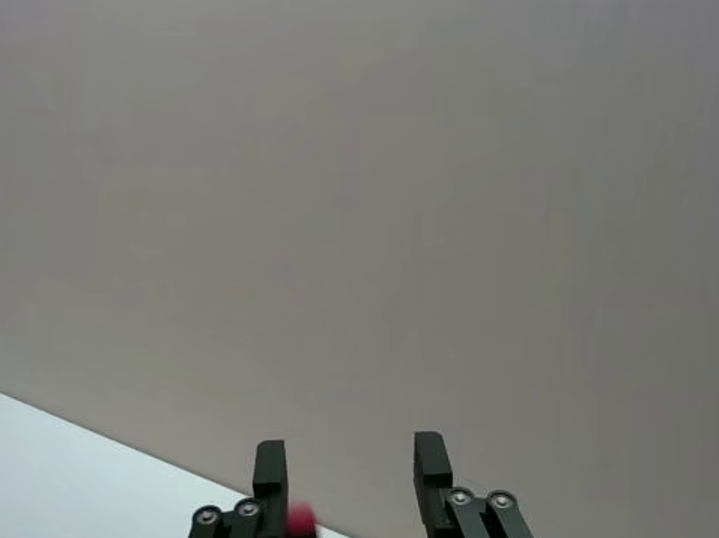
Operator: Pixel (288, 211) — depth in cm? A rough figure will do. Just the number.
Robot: 43
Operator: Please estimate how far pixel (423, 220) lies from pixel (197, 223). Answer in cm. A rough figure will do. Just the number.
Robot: 19
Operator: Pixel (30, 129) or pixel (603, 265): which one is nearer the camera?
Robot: pixel (603, 265)
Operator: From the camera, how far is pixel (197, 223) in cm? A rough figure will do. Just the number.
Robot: 47
